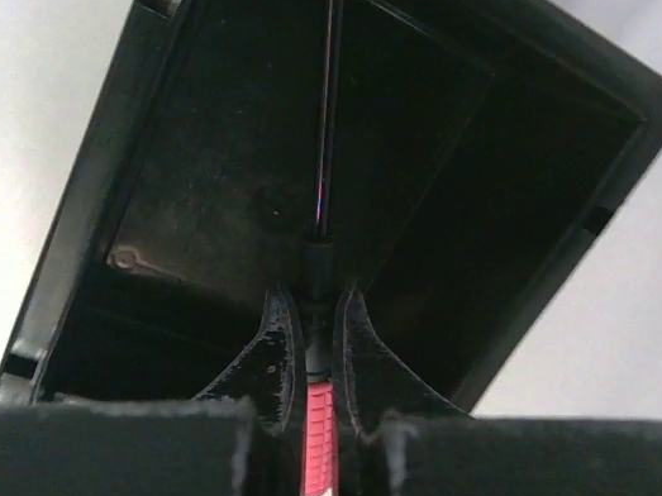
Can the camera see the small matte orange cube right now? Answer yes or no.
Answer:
no
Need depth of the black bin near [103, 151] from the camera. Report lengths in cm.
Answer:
11.2 centimetres
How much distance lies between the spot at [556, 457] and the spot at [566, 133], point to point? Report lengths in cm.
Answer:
13.3 centimetres
